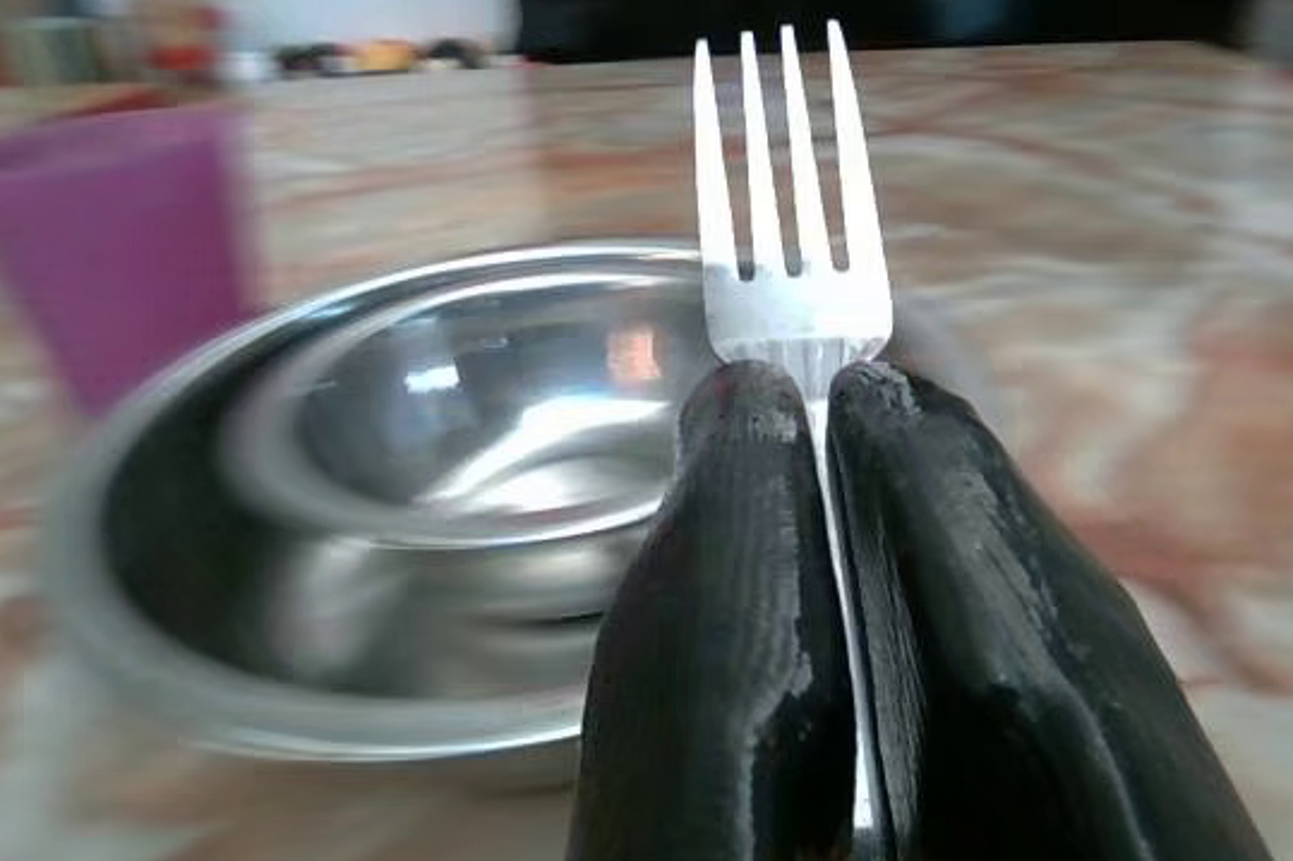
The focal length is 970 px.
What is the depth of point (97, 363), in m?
0.26
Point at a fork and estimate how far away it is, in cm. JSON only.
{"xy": [800, 312], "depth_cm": 12.0}
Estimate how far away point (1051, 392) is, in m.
0.28
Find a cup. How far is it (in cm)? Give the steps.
Pixel: (113, 231)
Opposite edges: (8, 292), (240, 151)
Size in the image = √((240 − 8)² + (292 − 151)²) = 271 px
Actual size ≈ 7.0 cm
Depth = focal length × actual size ÷ size in the image = 970 × 7.0 ÷ 271 = 25.1 cm
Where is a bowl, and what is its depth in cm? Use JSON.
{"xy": [473, 411], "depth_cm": 22.2}
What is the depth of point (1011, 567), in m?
0.06
